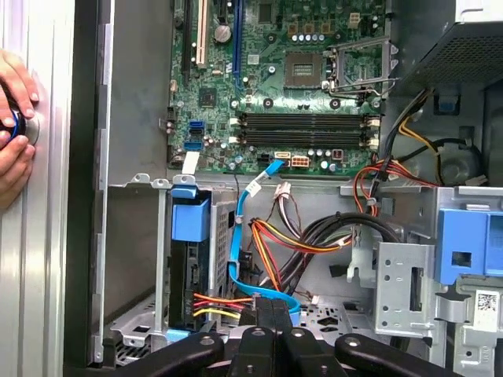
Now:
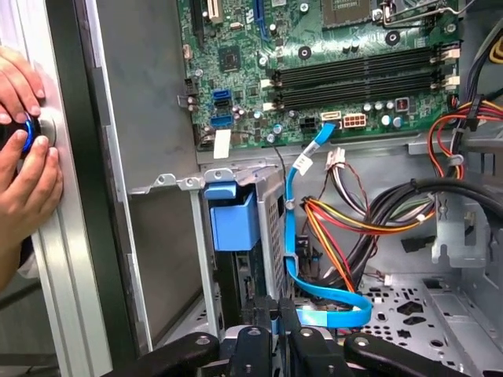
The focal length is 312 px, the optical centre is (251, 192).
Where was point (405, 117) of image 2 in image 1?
[339, 164]
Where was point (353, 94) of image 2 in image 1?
[301, 141]
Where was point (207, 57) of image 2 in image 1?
[189, 93]
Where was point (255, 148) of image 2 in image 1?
[217, 172]
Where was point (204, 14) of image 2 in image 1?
[192, 59]
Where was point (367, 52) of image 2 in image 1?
[315, 111]
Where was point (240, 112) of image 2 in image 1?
[210, 141]
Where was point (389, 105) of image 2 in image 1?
[327, 153]
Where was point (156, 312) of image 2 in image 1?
[110, 295]
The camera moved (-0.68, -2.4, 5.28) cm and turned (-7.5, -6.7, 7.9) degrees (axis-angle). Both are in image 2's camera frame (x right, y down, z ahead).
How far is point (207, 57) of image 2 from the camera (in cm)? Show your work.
Same point in image 1: (189, 93)
Lens distortion: small
Without the rotation = (189, 93) rotated by (7.5, 6.7, -7.9) degrees = (208, 56)
Disparity in x = 208 - 207 = 1 px, too small to triangulate
Estimated depth ≈ 30.6 cm
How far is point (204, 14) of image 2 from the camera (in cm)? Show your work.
Same point in image 1: (192, 59)
Lens distortion: small
Without the rotation = (192, 59) rotated by (7.5, 6.7, -7.9) degrees = (205, 18)
Disparity in y = 18 - 14 = 4 px, too small to triangulate
Estimated depth ≈ 28.8 cm
